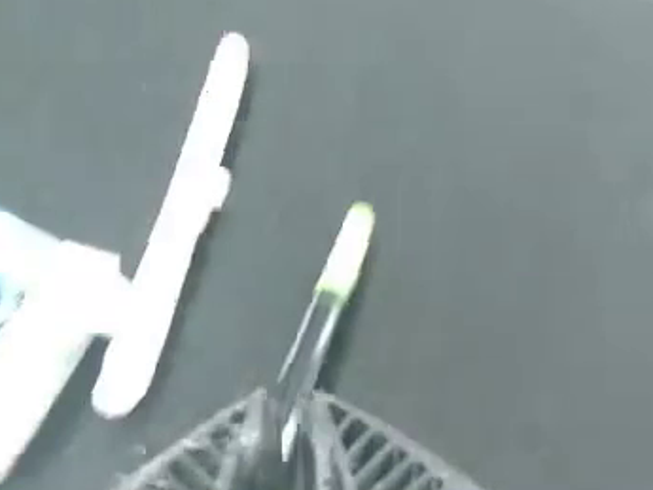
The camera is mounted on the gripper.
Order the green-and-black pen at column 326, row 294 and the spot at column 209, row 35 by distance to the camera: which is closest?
Going with the green-and-black pen at column 326, row 294.
